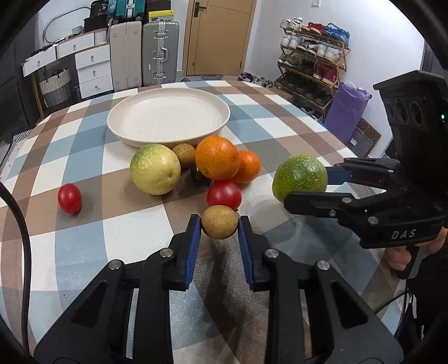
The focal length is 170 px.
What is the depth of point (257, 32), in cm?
201.5
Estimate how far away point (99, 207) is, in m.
0.17
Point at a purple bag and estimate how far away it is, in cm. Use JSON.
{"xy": [350, 100], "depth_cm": 108.7}
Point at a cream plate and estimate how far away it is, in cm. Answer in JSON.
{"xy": [170, 118], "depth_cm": 31.8}
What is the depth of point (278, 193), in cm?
16.2
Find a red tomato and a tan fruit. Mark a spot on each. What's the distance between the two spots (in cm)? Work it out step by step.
Red tomato: pixel (223, 192), depth ≈ 17.3 cm
Tan fruit: pixel (220, 220), depth ≈ 11.6 cm
Difference in the image plane ≈ 1.4 cm
Depth difference = 17.3 - 11.6 = 5.7 cm
Total distance = √(difference in the image plane² + depth difference²) = √(1.4² + 5.7²) = 5.9 cm
